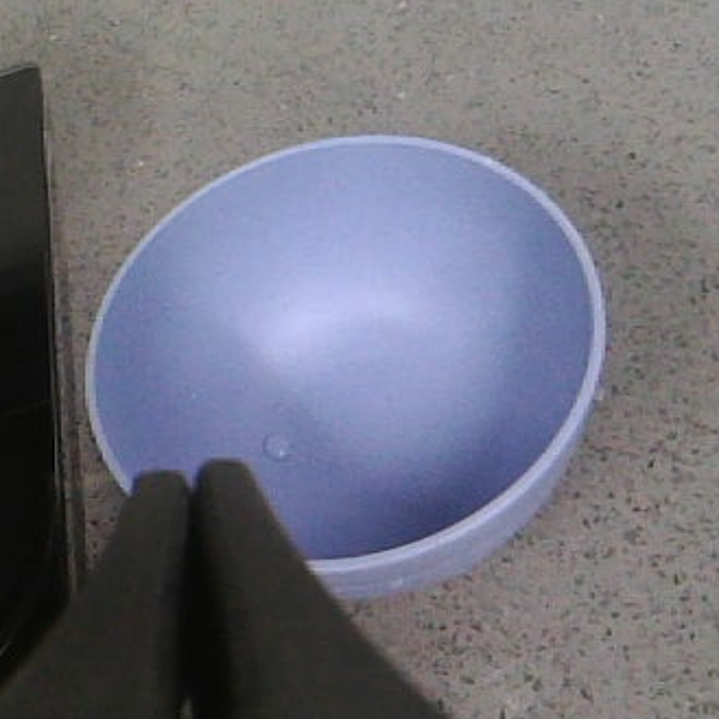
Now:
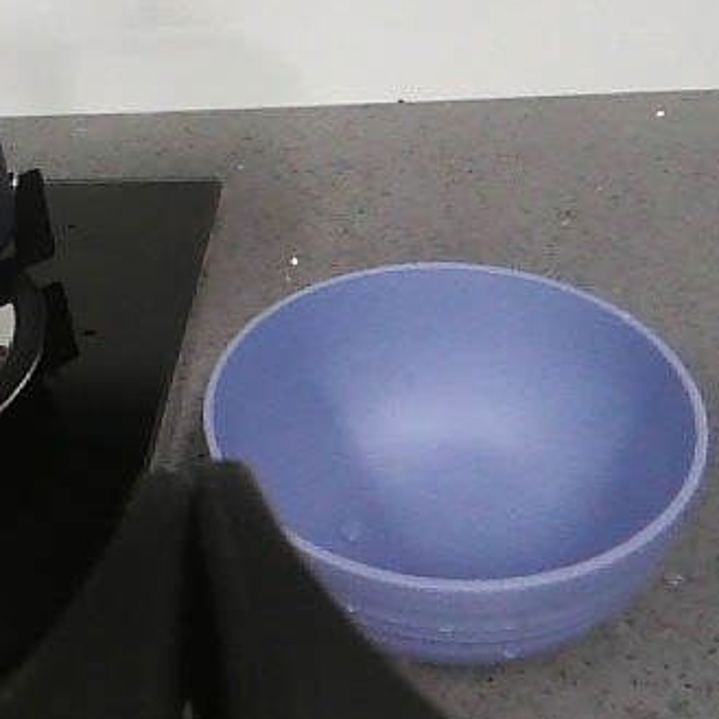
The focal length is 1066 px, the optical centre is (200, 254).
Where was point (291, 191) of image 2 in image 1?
[114, 52]
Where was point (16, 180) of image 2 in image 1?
out of view
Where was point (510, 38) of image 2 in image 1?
out of view
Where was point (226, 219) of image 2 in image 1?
[56, 109]
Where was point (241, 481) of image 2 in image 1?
on the gripper
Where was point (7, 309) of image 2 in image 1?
out of view
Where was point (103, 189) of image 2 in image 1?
out of view
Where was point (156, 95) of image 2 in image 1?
out of view
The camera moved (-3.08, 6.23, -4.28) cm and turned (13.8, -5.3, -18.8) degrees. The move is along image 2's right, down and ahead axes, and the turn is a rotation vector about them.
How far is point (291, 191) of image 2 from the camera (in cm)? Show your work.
Match in image 1: (114, 52)
Lens distortion: small
Corrected for the turn = (114, 52) rotated by (-13.8, 5.3, 18.8) degrees = (239, 306)
Parallax in y = 306 − 191 = 115 px
Pixels from centre = 306 − 254 = 52 px
Depth = (focal length × move down − pixels from centre × move ahead) ÷ parallax = (1066 × 6.23 − 52 × (-4.28)) ÷ 115 = (6641.18 − (-222.56)) ÷ 115 = 6863.74 ÷ 115 = 59.7 cm
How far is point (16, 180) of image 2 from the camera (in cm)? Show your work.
Match in image 1: out of view, so can't triangulate
Depth by eye ≈ 50.5 cm
